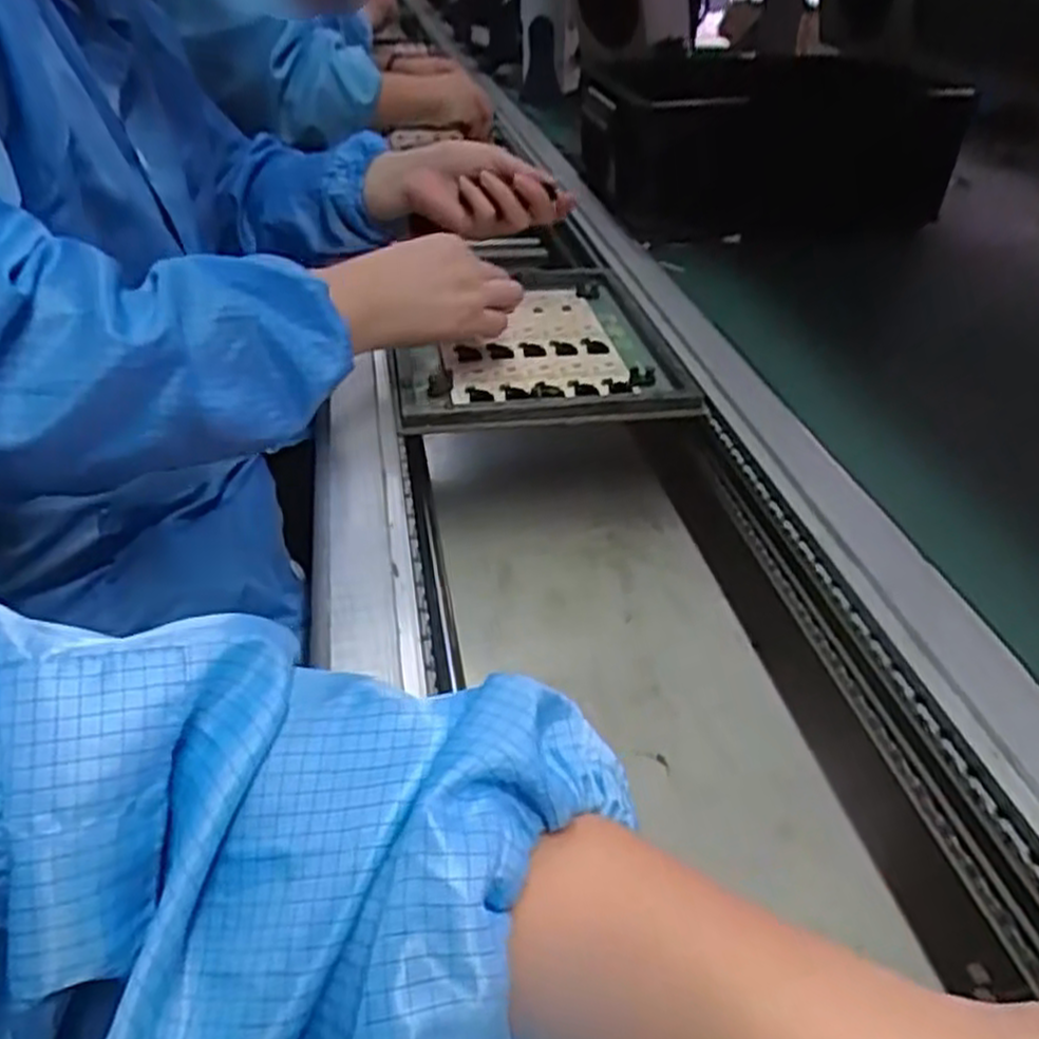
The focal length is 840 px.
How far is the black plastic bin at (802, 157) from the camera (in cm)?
85.4
